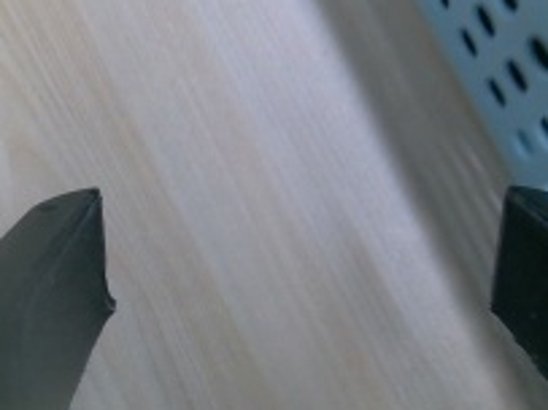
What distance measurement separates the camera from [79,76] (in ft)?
0.591

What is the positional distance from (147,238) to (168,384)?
0.142 feet

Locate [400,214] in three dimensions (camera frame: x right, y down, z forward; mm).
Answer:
(37, 3, 173)

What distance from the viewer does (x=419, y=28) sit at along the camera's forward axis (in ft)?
0.580

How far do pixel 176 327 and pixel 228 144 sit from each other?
5.7cm

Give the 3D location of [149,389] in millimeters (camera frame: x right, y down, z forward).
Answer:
(-36, 54, 172)

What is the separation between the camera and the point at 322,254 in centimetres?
17.3

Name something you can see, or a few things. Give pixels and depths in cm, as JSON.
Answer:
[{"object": "basket", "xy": [541, 14], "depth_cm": 11.3}]

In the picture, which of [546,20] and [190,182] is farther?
[190,182]

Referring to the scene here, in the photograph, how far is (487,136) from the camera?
0.173 meters

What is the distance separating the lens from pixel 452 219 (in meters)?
0.172

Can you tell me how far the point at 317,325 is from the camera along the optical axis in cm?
17.2

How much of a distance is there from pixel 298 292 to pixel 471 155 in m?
0.064

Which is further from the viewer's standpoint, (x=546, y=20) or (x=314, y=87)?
(x=314, y=87)

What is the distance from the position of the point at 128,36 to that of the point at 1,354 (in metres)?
0.135

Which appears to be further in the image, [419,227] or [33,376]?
[419,227]

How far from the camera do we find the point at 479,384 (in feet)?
0.552

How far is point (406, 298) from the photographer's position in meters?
0.171
